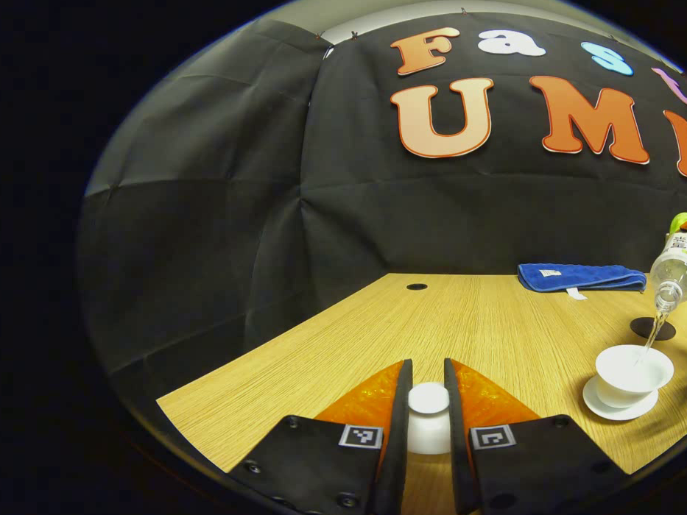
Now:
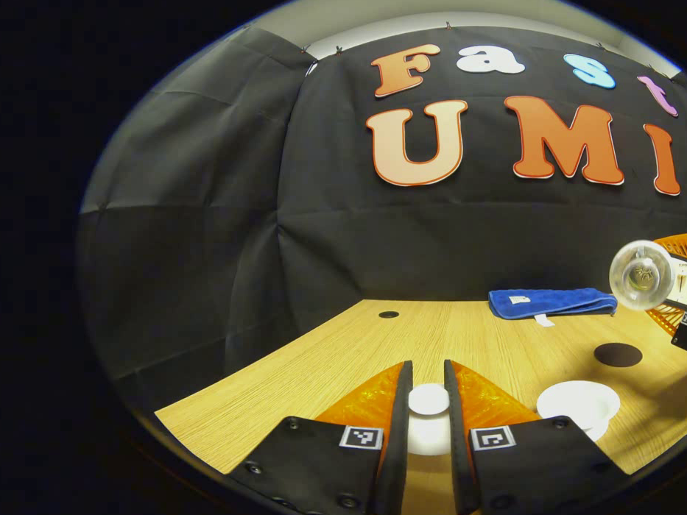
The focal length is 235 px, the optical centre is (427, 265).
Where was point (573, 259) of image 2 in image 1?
[602, 235]
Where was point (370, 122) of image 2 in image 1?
[394, 98]
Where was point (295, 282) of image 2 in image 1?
[319, 256]
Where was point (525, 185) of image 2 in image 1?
[554, 159]
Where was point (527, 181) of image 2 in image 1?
[556, 155]
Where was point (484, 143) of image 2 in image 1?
[512, 118]
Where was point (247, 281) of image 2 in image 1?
[270, 255]
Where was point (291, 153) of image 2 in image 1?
[314, 128]
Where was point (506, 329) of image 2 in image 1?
[540, 301]
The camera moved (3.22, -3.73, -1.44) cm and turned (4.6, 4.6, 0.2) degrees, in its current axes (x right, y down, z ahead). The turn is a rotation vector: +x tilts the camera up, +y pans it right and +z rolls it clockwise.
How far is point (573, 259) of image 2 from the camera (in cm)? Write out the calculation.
Match in image 1: (602, 235)
Lens distortion: too large to triangulate
Depth ~ 62.7 cm
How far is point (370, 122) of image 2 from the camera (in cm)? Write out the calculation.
Match in image 1: (394, 98)
Lens distortion: too large to triangulate
Depth ~ 63.5 cm
